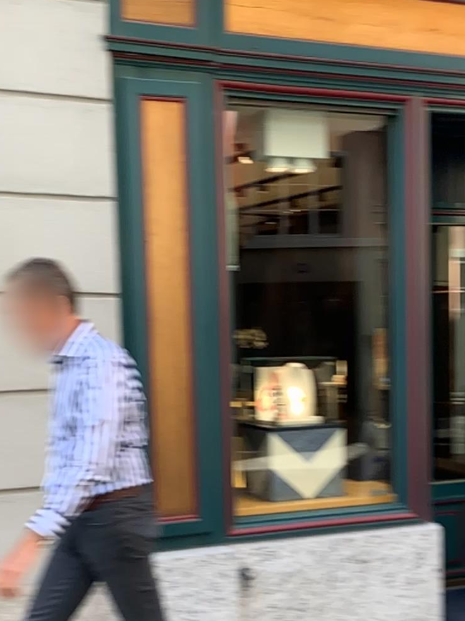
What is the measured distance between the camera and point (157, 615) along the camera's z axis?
3.27 meters

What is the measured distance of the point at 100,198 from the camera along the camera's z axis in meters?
4.34

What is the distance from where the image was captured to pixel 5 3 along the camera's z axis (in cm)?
421

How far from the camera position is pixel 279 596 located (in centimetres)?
467

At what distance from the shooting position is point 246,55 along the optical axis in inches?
184

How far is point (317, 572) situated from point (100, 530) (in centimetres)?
187

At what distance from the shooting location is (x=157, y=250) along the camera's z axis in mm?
4502

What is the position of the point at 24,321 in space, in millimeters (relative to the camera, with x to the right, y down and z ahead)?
(-660, 37, 3232)

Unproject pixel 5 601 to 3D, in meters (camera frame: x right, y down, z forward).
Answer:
(-0.93, 1.19, 4.07)

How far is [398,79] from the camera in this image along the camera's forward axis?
5033 millimetres

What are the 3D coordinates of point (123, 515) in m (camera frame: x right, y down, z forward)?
(-0.34, 0.65, 3.16)

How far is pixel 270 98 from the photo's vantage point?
193 inches

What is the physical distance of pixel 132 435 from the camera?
10.4 feet

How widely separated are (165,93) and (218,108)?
1.00ft
